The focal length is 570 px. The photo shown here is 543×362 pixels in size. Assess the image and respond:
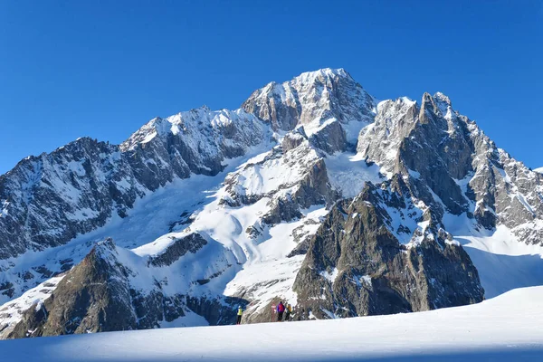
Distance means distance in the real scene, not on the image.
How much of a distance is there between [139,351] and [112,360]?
2137 mm

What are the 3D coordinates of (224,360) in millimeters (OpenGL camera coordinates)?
(-1686, -6499, -20578)

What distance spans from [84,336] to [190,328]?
19.6 ft

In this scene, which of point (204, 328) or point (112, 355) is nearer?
point (112, 355)

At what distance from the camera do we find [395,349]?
71.1 feet

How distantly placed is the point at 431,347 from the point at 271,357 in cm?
617

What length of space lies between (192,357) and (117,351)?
4163 mm

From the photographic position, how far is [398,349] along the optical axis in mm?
21672

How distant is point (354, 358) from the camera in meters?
20.2

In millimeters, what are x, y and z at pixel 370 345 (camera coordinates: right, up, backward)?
(4002, -6633, -22969)

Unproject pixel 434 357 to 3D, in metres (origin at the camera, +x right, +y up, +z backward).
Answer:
(5.69, -6.13, -19.80)

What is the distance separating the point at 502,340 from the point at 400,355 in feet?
17.8

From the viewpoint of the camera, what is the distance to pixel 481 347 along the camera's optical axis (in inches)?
845

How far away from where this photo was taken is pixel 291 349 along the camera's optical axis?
2250 centimetres

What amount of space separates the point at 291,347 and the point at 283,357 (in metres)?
2.30

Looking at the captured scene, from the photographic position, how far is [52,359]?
21.5 m

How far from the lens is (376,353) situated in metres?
21.1

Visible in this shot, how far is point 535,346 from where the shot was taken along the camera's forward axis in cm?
2167

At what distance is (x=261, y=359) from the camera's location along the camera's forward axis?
2047 centimetres
